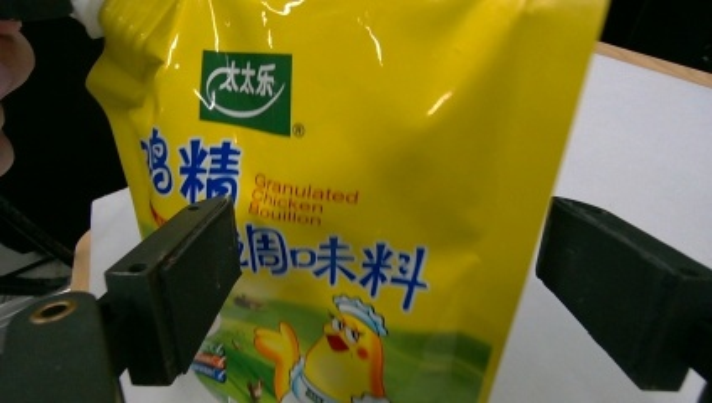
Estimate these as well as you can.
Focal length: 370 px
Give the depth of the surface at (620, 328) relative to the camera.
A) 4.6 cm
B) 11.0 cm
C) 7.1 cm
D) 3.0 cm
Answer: C
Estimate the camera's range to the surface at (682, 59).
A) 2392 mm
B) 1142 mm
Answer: B
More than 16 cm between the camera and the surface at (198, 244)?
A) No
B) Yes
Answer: A
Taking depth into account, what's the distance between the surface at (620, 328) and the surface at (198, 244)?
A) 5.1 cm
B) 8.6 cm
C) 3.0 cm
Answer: B
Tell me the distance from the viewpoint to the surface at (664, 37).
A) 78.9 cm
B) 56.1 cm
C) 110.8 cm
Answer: C
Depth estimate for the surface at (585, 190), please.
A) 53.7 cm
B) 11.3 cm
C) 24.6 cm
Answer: C
